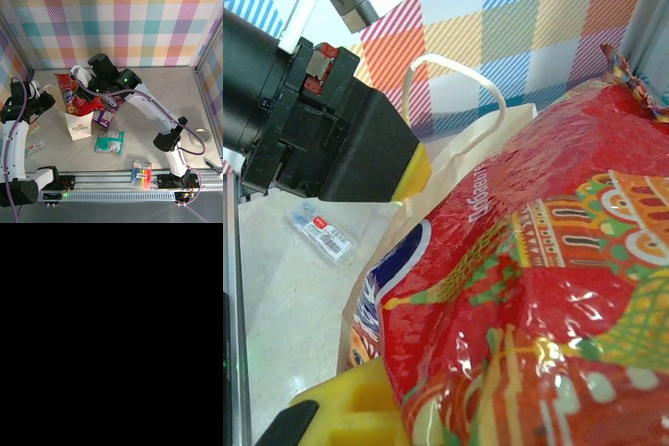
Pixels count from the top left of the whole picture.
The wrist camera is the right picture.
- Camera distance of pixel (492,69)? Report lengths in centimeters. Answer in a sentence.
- The distance between the lens and pixel (492,69) is 60.1 cm.
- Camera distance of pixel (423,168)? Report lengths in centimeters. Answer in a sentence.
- The distance between the lens and pixel (423,168) is 20.0 cm.
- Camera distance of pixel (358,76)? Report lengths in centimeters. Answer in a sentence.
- The distance between the lens and pixel (358,76) is 52.9 cm.
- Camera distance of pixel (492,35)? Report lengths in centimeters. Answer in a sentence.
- The distance between the lens and pixel (492,35) is 54.8 cm.
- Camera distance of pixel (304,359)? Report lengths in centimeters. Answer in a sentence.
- The distance between the lens and pixel (304,359) is 43.6 cm.
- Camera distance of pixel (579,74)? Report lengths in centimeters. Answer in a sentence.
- The distance between the lens and pixel (579,74) is 67.8 cm.
